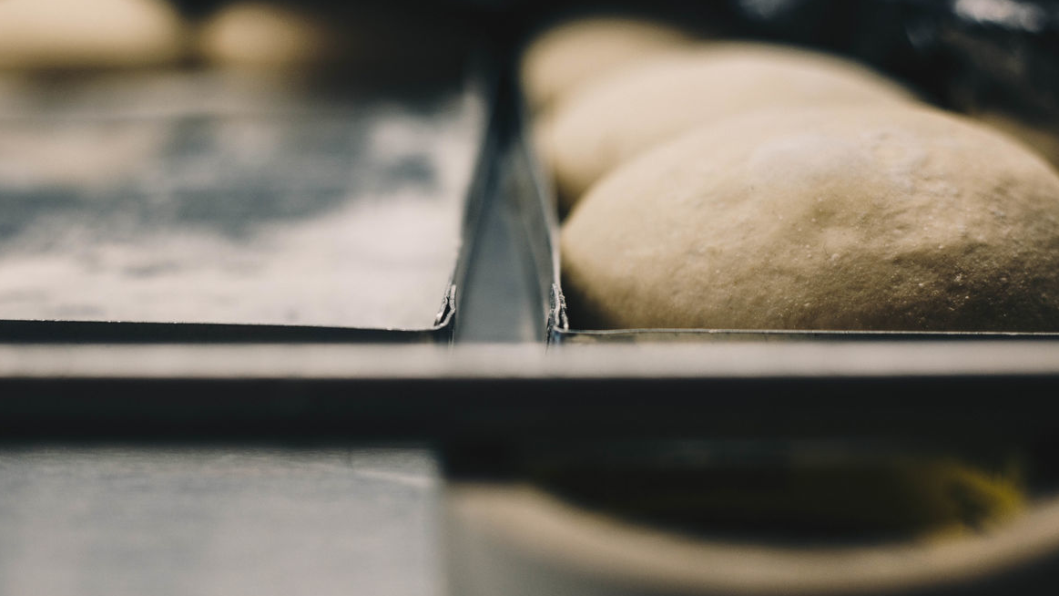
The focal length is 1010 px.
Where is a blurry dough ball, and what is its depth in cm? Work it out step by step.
Position in the image: (693, 103)
Edges: (550, 135), (892, 82)
Apparent size = sqrt((892 - 550)^2 + (135 - 82)^2) = 346 px
True size ≈ 12.0 cm
Depth = focal length * true size / apparent size = 1010 * 12.0 / 346 = 35.0 cm
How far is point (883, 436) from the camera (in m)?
0.160
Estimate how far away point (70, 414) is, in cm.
15.6
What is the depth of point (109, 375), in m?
0.154
